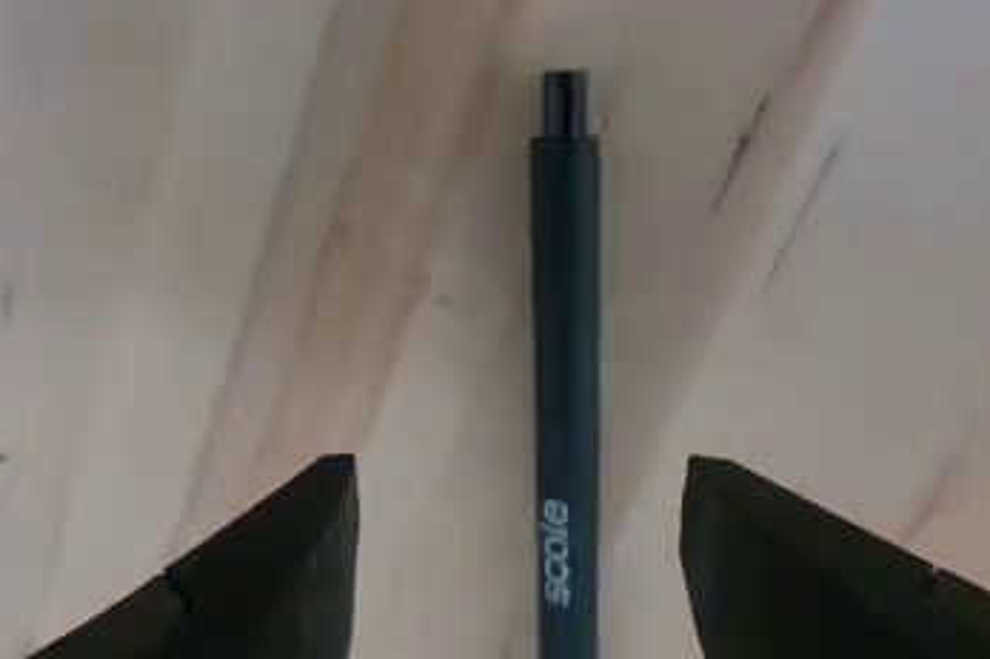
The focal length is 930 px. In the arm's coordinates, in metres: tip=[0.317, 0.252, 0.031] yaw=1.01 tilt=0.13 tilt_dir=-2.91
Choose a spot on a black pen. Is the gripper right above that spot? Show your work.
Black pen: pixel (566, 449)
Spot straight below the gripper: (540, 406)
Error right in the image ≈ 0.004 m
Error up in the image ≈ -0.007 m
Image right, in the arm's axes = (cos(yaw), sin(yaw)) = (cos(1.01), sin(1.01)) = (0.532, 0.847)
Image up, in the arm's axes = (-sin(yaw), cos(yaw)) = (-0.847, 0.532)
Move = error right × image right + error up × image up = 0.004 × (0.532, 0.847) + (-0.007) × (-0.847, 0.532) = (0.008, 0.000) m
Goal = tip + move = (0.317, 0.252) + (0.008, 0.000) = (0.325, 0.252) m
Length of the move = √(0.008² + 0.000²) = 0.008 m
Lined up (within 0.02 m)? 0.008 < 0.02, so yes
